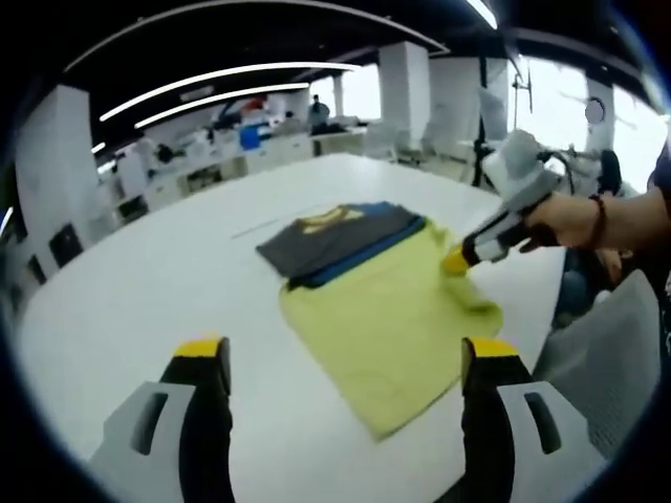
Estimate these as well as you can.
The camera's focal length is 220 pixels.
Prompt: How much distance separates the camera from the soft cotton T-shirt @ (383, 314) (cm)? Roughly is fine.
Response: 27 cm

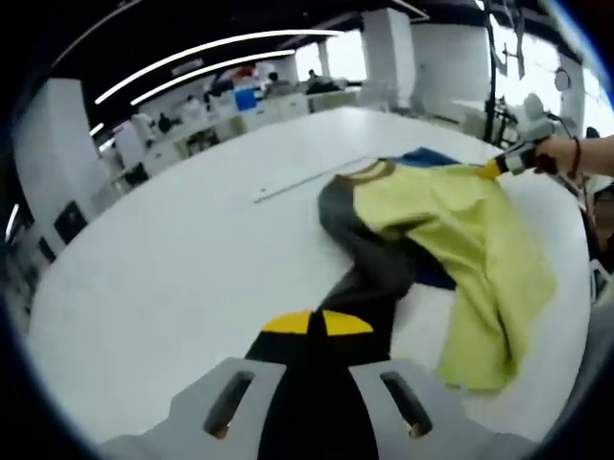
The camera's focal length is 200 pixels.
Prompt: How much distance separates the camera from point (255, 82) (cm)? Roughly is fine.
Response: 473 cm

